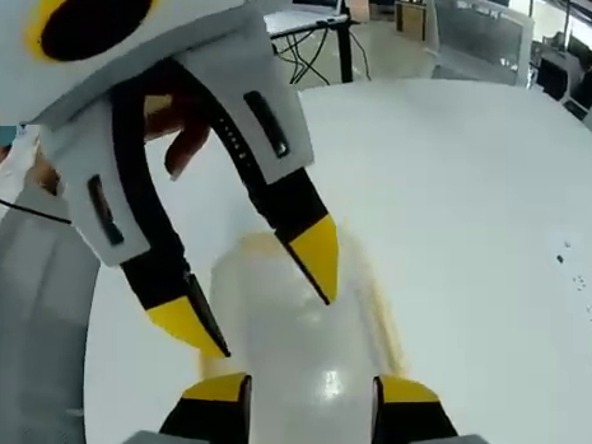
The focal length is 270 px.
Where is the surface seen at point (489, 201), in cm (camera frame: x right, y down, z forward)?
(23.8, -3.1, 26.9)

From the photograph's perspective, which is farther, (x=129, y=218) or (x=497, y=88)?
(x=497, y=88)

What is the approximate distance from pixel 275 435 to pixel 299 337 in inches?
3.47

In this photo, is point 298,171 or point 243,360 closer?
point 298,171

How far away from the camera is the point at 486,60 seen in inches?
28.14

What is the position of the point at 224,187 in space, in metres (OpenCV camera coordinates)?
(-0.097, -0.048, 0.355)

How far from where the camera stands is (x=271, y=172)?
98 mm

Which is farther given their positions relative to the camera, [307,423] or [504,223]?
[504,223]

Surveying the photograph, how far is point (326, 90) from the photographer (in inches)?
20.07

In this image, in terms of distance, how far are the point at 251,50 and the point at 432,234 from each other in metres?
0.247

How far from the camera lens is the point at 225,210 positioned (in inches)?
12.83

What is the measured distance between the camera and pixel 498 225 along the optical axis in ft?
0.807

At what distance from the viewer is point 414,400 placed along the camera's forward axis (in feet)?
0.255

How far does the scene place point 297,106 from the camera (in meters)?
0.094

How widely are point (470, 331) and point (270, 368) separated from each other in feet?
0.584

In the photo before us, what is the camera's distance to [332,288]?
12.7cm

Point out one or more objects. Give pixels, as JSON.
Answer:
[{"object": "chair", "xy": [24, 354]}]

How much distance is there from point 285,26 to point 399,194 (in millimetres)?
442
